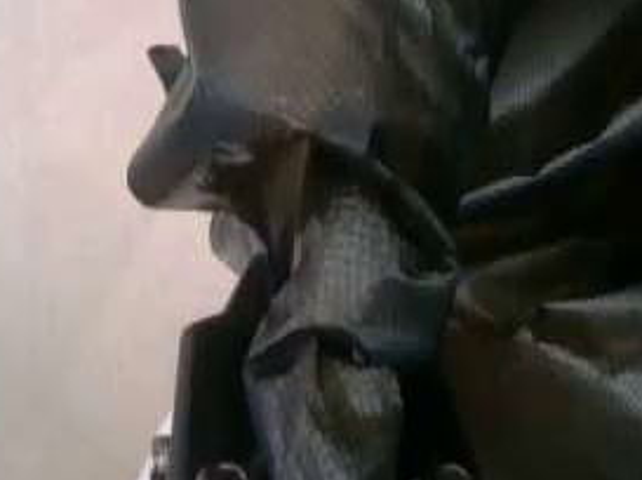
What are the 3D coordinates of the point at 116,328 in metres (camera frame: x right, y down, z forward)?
(-0.111, 0.036, 0.403)

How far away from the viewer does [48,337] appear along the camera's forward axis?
39.7 centimetres

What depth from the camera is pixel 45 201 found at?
0.365 meters

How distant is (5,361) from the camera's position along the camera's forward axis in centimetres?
39.8

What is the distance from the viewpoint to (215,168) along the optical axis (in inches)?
4.77

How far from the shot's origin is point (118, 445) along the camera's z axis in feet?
1.431

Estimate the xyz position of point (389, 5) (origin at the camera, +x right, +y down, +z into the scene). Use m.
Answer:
(0.010, -0.026, 0.116)

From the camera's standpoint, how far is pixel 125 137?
36.0 cm

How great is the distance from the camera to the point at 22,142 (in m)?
0.351

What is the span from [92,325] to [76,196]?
6.0 centimetres

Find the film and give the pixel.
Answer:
[342, 420]

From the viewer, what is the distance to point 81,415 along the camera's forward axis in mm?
423
